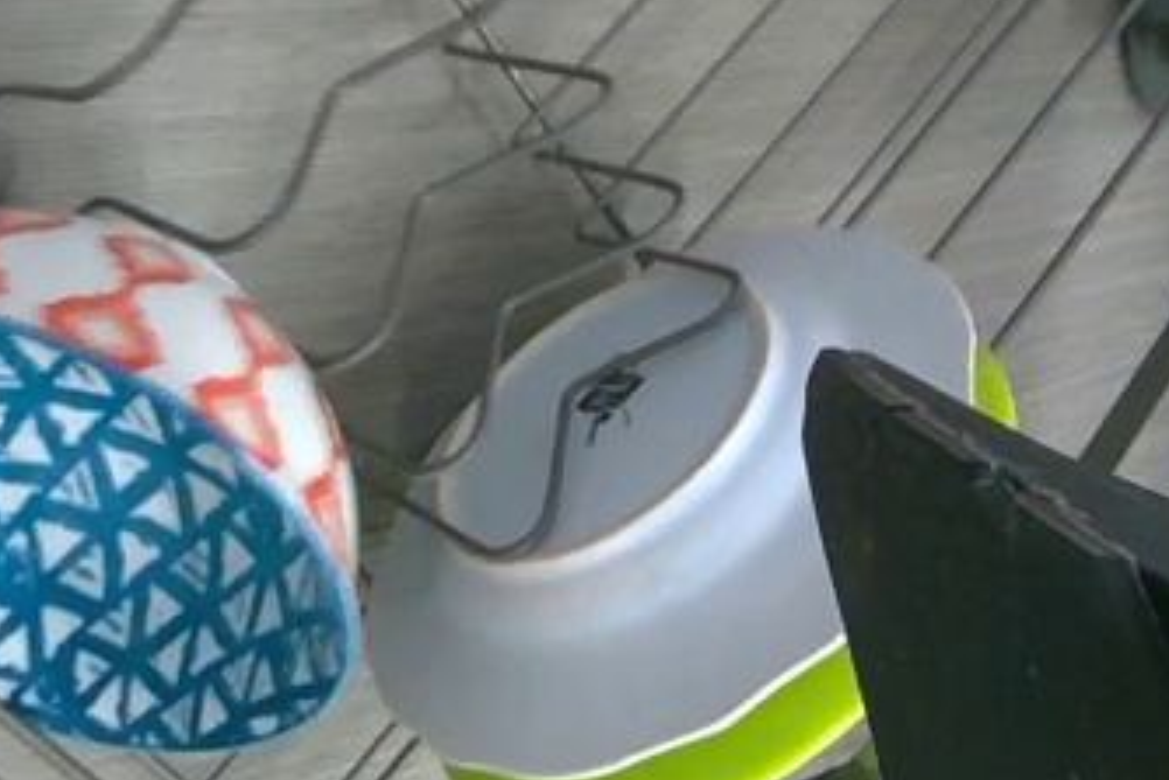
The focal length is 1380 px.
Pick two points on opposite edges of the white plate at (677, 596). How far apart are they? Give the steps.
Real size ~ 13.7 cm
Edge pixels: (490, 769), (855, 235)
Size in the image = sqrt((855 - 490)**2 + (769 - 235)**2) = 647 px
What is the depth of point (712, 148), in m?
0.396
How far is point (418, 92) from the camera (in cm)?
34.3
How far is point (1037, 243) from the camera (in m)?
0.484
